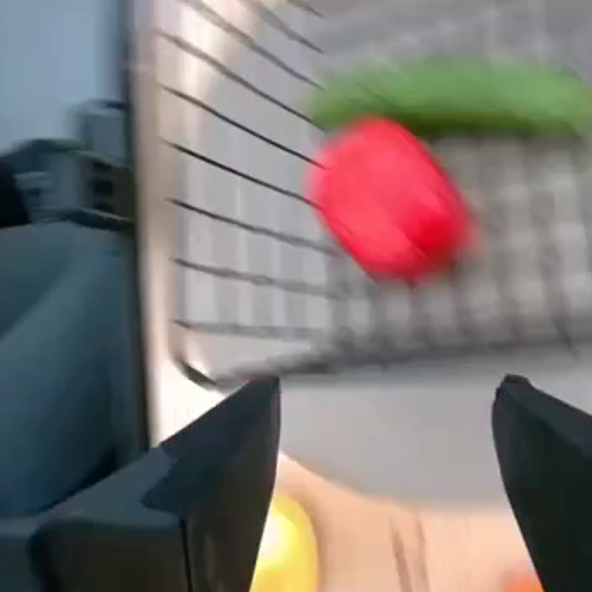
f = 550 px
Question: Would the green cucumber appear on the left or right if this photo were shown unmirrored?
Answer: right

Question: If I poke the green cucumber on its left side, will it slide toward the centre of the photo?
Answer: no

